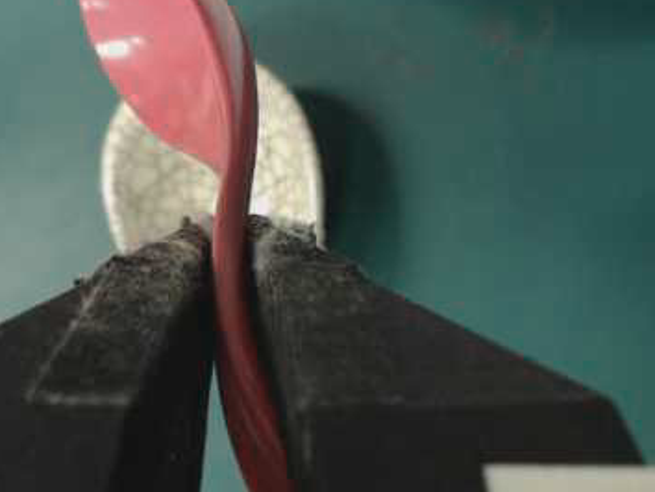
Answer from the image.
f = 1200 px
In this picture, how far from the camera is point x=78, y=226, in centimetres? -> I'd estimate 35.6 centimetres.
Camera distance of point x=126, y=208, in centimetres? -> I'd estimate 32.7 centimetres.
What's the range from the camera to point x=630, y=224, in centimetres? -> Approximately 31.3 centimetres.
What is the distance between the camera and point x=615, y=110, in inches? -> Point x=615, y=110 sits about 12.6 inches away.
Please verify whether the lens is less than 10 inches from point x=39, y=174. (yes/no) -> no
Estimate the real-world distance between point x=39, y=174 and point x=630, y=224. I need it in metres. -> I'd say 0.173 metres.
